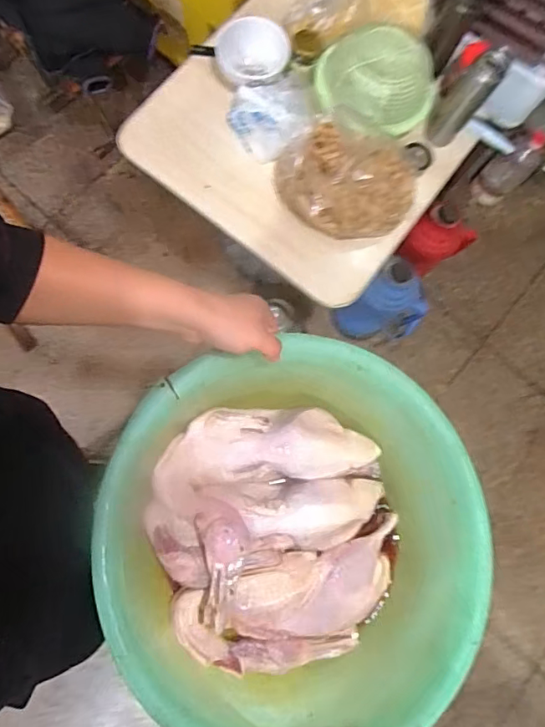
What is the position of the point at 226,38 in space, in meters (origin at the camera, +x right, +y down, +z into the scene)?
(-0.100, -0.710, 1.045)

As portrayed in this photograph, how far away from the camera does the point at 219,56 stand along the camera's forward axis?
3.541 feet

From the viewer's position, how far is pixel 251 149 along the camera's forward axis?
1.01 meters

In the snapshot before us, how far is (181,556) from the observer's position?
0.56 meters

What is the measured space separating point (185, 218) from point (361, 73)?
0.76m

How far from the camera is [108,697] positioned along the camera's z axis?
1305mm

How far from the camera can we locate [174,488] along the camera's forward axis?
599 millimetres

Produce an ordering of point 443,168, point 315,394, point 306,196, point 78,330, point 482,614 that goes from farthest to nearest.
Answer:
point 78,330 > point 443,168 > point 306,196 > point 315,394 > point 482,614

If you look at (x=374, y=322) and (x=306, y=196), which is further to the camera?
(x=374, y=322)

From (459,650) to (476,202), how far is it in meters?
1.43

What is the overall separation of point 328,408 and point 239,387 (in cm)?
13.7

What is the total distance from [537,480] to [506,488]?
0.10 m

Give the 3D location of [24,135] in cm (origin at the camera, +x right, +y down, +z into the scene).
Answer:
(-80.4, -73.9, 152.8)

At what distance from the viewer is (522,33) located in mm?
1000

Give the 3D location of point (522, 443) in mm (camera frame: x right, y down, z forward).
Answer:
(718, 225, 1542)

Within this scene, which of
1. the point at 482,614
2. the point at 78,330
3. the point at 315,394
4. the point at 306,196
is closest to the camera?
the point at 482,614

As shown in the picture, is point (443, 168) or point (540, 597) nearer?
point (443, 168)

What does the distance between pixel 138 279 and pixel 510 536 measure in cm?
140.7

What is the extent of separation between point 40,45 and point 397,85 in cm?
94.2

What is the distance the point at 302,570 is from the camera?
60.9cm

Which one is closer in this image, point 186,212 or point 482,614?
point 482,614

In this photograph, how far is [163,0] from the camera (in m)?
1.37

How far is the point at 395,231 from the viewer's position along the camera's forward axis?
1.03 metres
